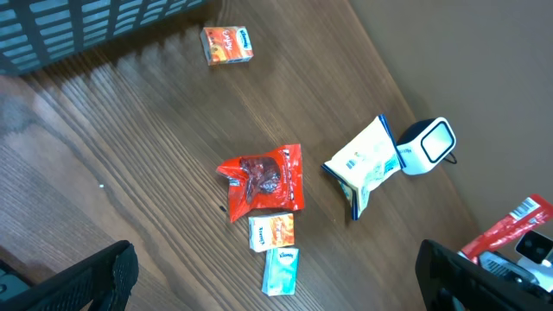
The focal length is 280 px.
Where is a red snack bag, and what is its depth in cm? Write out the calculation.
Pixel: (265, 176)
Opposite edges: (258, 155), (267, 207)
Apparent span = sqrt((267 - 258)^2 + (207 - 155)^2) = 53 px
Physical span ≈ 8.4 cm
Depth = focal length * physical span / apparent span = 280 * 8.4 / 53 = 44.4 cm
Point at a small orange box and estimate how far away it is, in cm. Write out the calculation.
Pixel: (225, 40)
Opposite edges: (204, 46), (249, 42)
Apparent span = sqrt((249 - 204)^2 + (46 - 42)^2) = 45 px
Physical span ≈ 7.4 cm
Depth = focal length * physical span / apparent span = 280 * 7.4 / 45 = 46.0 cm
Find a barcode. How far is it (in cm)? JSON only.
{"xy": [527, 207], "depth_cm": 38.6}
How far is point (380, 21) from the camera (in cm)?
63.6
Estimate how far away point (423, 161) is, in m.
0.62
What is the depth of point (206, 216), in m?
0.42
